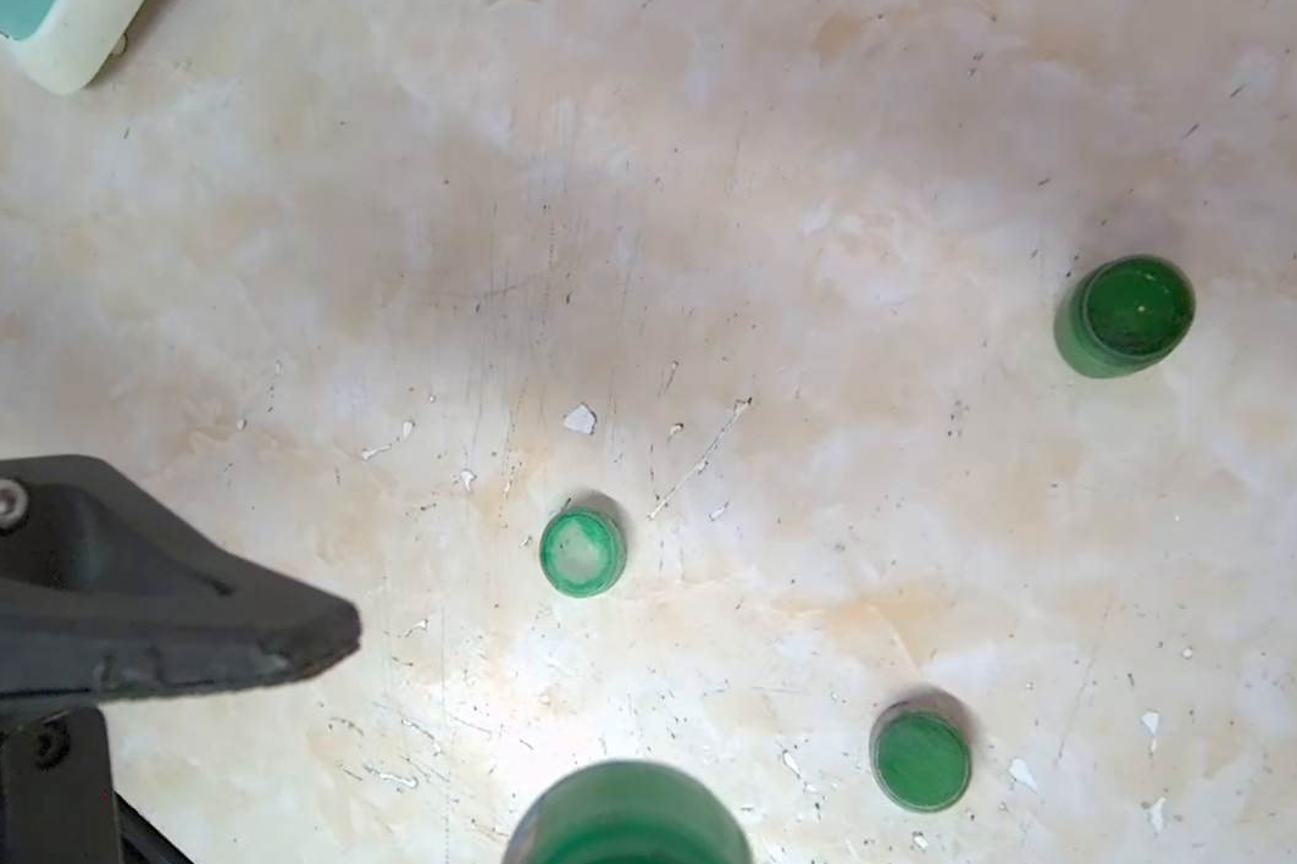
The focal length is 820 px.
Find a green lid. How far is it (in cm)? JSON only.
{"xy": [918, 748], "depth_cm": 28.1}
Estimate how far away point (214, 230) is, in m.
0.40
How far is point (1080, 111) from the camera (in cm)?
28.3
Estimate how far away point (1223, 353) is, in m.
0.27
